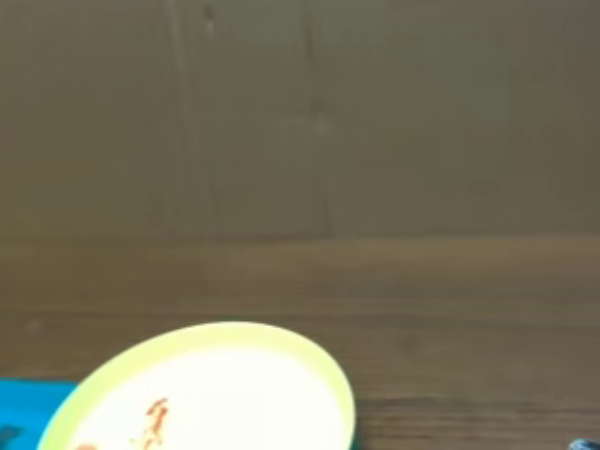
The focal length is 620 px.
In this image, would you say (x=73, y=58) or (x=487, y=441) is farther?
(x=73, y=58)

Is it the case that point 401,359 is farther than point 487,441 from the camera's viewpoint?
Yes

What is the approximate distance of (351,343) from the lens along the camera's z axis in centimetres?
47.3

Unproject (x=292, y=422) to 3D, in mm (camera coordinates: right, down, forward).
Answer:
(-5, 118, 367)

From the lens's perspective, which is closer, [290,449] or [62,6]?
[290,449]

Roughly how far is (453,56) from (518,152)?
10.7 cm

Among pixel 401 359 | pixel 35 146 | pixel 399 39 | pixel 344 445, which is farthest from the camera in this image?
pixel 35 146

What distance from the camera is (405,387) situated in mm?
416

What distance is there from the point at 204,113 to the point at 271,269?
179 millimetres

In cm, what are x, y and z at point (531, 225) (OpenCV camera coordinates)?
(22.0, 0.1, 60.9)

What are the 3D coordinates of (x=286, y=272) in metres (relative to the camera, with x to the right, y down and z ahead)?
(-0.014, 0.047, 0.600)

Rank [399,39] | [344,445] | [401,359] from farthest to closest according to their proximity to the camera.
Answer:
[399,39], [401,359], [344,445]

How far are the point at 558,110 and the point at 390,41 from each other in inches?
6.33

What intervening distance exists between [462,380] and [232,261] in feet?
0.958

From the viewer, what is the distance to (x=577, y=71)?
551 millimetres

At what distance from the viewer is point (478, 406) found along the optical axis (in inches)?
15.36

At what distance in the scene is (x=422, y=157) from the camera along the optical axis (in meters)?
0.611

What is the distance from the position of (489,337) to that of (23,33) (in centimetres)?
56.9

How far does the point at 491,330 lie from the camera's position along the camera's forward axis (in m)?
0.469

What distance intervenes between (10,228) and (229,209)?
30.6 cm

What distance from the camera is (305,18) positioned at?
0.591 m

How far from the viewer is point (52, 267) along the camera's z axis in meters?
0.682

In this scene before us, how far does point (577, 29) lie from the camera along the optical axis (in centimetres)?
53.9
